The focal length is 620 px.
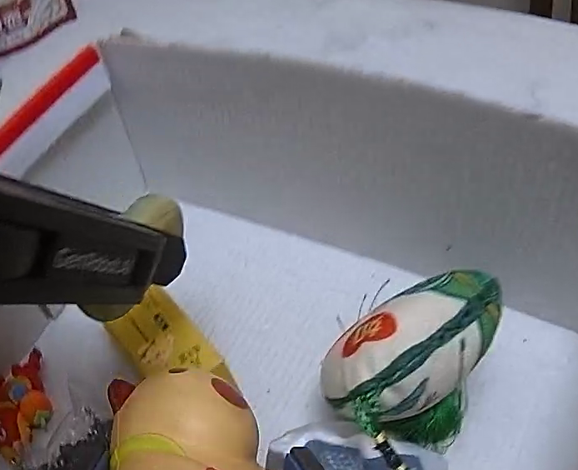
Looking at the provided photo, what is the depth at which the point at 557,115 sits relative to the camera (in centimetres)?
37.5

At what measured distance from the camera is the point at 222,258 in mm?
324

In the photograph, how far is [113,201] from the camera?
0.334 meters

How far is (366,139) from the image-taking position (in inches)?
10.21

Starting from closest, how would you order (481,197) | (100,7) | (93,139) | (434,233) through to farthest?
1. (481,197)
2. (434,233)
3. (93,139)
4. (100,7)

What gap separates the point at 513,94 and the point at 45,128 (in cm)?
29.2

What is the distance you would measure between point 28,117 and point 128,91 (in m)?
0.060

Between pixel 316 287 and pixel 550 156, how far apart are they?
0.438 feet

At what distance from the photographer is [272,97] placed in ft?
0.880

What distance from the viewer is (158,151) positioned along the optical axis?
330mm

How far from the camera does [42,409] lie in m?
0.263

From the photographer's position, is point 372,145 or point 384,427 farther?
point 372,145

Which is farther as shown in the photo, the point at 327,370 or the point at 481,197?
the point at 481,197

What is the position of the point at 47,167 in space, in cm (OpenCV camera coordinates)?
(-11.3, -3.4, 27.8)

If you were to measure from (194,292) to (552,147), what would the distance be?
0.611ft

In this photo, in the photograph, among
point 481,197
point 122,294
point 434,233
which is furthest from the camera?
point 434,233

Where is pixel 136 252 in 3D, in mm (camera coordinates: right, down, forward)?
(-31, 3, 126)

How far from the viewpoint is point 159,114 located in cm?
30.9

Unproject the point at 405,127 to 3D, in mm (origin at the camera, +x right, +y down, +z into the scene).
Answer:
(47, -43, 245)

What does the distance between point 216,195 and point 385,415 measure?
0.174 metres

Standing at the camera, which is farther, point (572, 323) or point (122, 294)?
point (572, 323)

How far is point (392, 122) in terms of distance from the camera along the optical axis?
24.7cm

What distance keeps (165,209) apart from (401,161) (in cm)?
10.1
